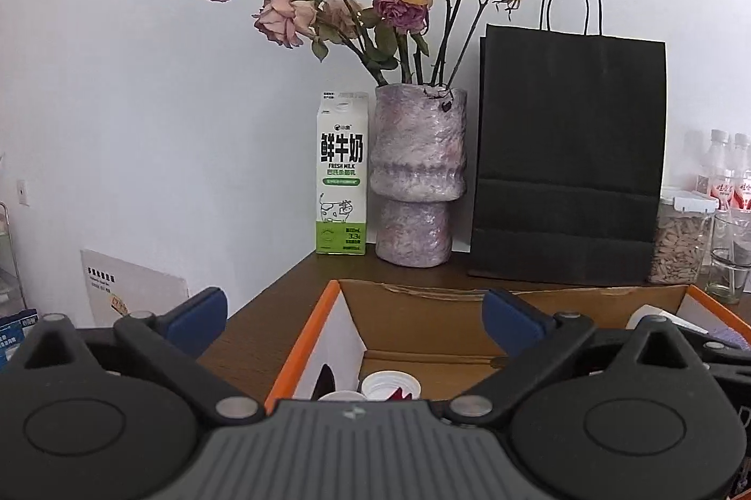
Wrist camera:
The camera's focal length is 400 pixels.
In the wrist camera's frame, what's the left/right, up/down and forward/back translation from the cardboard box near column 413, row 319 to the milk carton near column 341, row 177?
6.5 cm to the left; 12.3 cm up; 24.9 cm forward
Quick one: the milk carton near column 341, row 177 narrower than 4 cm?
no
